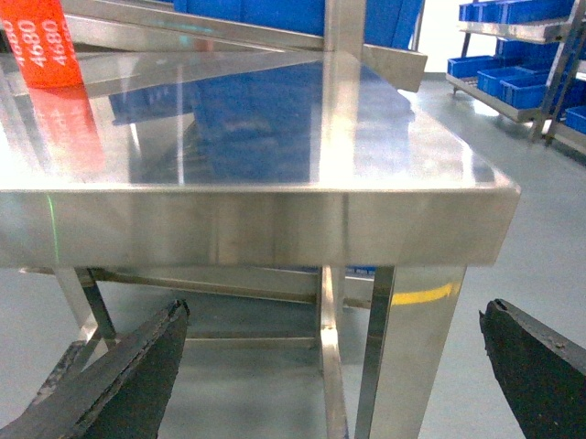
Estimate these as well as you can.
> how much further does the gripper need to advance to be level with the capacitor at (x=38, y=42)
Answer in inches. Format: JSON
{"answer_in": 11.3}
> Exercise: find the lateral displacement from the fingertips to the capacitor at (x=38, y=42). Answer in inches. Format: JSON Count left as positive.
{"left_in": 9.8}
